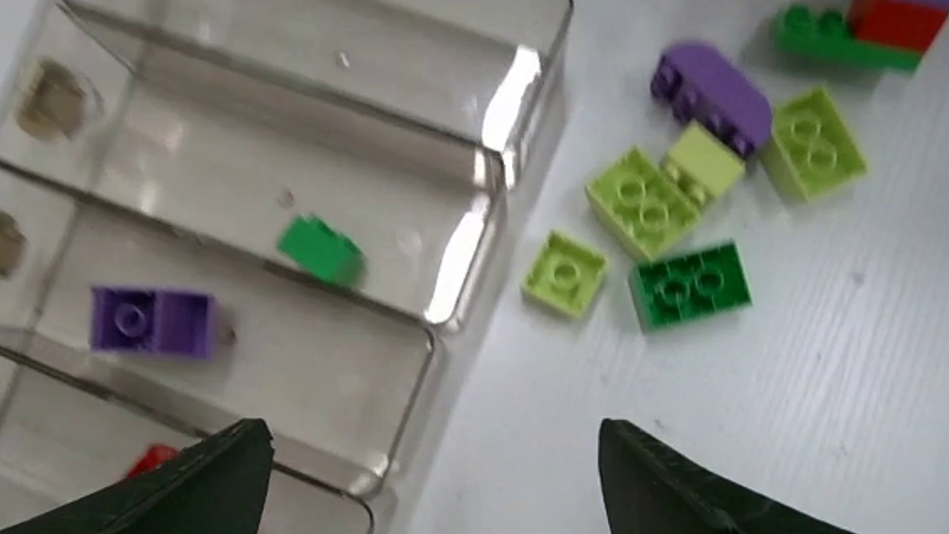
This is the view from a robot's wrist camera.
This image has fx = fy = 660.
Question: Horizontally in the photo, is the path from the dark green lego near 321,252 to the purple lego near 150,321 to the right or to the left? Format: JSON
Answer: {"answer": "left"}

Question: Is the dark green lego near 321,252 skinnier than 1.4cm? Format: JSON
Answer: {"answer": false}

